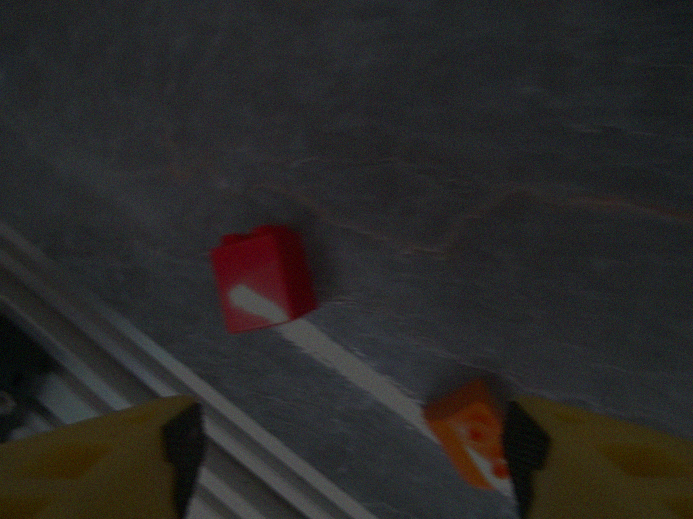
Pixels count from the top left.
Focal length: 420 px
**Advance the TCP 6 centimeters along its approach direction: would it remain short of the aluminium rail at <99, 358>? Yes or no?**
yes

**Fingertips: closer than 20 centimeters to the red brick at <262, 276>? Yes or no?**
yes

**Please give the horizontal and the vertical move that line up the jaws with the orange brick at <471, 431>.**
Go 4.6 centimeters right and 5.9 centimeters down.

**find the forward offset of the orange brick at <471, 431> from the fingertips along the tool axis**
About 4.7 centimeters along the axis.

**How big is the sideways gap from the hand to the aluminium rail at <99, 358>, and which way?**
Should be 14.5 centimeters left.

